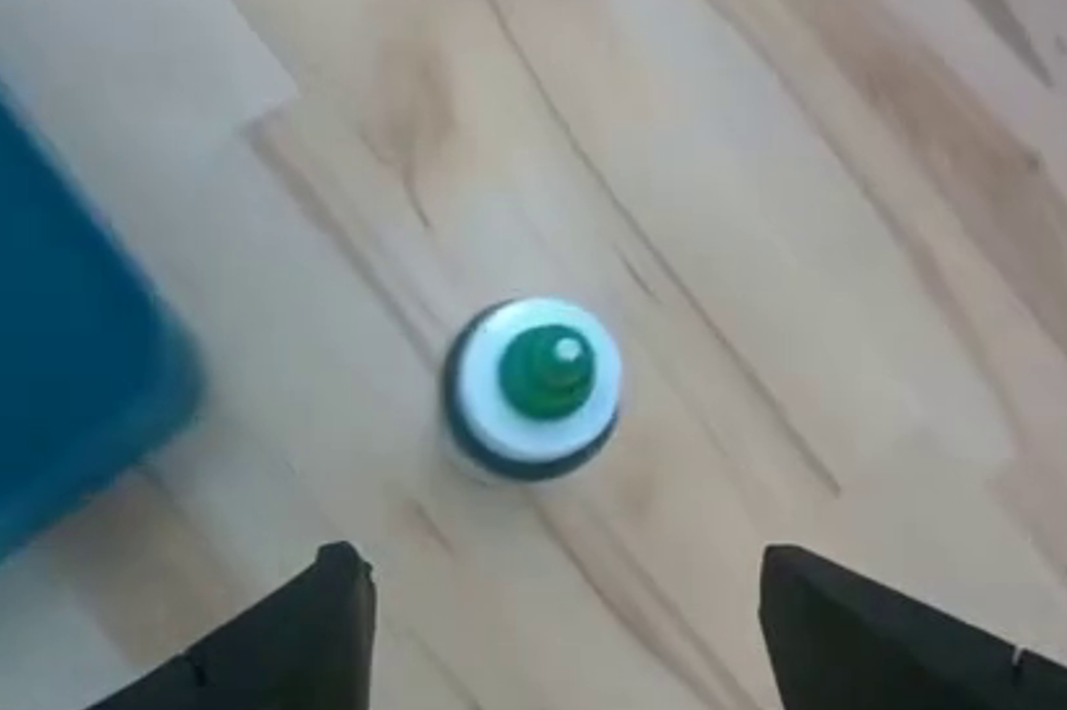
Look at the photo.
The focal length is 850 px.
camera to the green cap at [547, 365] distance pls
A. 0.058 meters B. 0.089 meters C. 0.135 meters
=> C
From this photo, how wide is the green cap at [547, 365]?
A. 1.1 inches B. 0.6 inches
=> B
